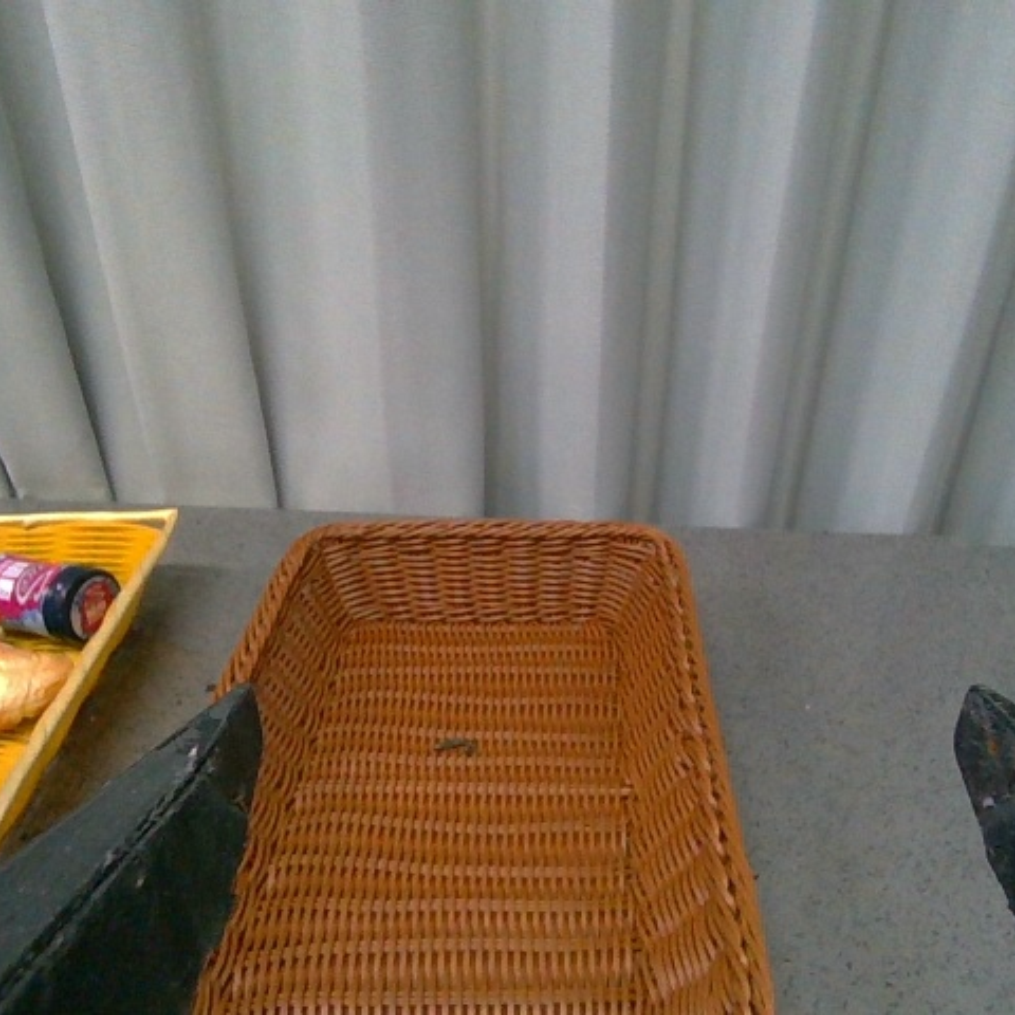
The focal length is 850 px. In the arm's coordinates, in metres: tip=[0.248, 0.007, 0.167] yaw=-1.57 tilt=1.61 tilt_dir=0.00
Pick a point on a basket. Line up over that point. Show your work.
Basket: pixel (713, 849)
Spot straight below the gripper: below the image
Gap right in the image: about 0.063 m
Gap up in the image: about 0.158 m
Image right, in the arm's axes = (cos(yaw), sin(yaw)) = (cos(-1.57), sin(-1.57)) = (0.001, -1.000)
Image up, in the arm's axes = (-sin(yaw), cos(yaw)) = (1.000, 0.001)
Move = gap right * image right + gap up * image up = 0.063 * (0.001, -1.000) + 0.158 * (1.000, 0.001) = (0.158, -0.063) m
Goal = tip + move = (0.248, 0.007) + (0.158, -0.063) = (0.406, -0.056) m
Length of the move = sqrt(0.158^2 + (-0.063)^2) = 0.170 m
Lined up before the move (within 0.02 m)? 0.170 >= 0.02, so no
